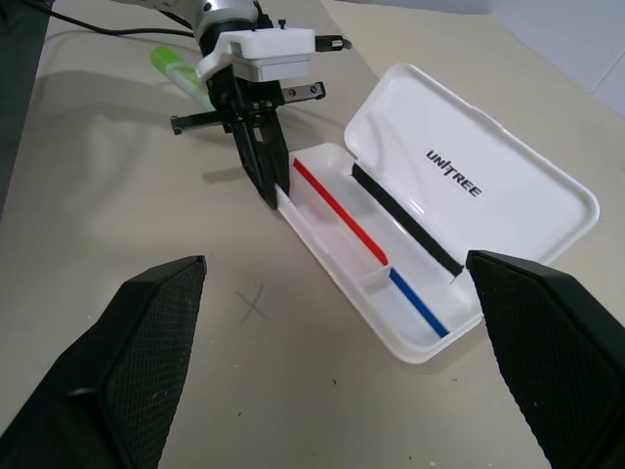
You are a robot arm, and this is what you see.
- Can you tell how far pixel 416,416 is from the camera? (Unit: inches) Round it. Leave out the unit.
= 9
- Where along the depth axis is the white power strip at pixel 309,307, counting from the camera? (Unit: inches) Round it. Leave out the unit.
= No white power strip visible
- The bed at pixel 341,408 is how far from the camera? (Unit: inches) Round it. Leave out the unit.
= No bed visible
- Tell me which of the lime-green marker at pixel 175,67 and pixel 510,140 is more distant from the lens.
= lime-green marker at pixel 175,67
